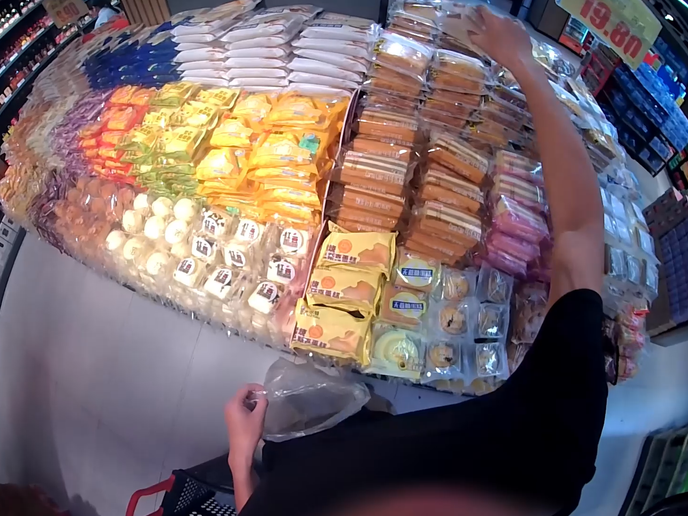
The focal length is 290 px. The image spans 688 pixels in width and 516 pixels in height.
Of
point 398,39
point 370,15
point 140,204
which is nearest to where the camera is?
point 398,39

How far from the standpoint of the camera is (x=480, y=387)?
21.70 inches

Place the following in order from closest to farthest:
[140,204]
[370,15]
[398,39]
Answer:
[398,39] < [370,15] < [140,204]

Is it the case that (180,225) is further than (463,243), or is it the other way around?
(180,225)

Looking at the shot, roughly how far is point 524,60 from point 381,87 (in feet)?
0.98

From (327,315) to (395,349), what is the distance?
0.14m

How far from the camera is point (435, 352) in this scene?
1.696ft

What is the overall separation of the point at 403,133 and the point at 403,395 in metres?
1.46

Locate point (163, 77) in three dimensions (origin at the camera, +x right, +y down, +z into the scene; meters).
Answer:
(-0.472, -0.489, 0.556)

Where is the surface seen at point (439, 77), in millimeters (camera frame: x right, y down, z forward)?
(197, -356, 475)

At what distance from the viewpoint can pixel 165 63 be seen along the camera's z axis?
0.51m

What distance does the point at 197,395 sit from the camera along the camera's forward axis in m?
1.32

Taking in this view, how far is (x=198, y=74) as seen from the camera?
55.8cm

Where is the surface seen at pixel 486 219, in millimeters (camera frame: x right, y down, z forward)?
(262, -71, 486)

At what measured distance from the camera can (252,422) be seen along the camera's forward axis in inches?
16.45

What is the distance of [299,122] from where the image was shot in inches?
19.87

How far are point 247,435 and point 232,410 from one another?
0.05m

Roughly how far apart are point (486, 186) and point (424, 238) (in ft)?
0.56

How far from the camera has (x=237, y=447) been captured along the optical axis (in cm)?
38.8

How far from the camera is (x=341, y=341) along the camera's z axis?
1.646 ft

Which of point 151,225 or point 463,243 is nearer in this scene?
point 463,243

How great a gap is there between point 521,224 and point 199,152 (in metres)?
0.66

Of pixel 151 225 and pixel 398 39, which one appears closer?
pixel 398 39
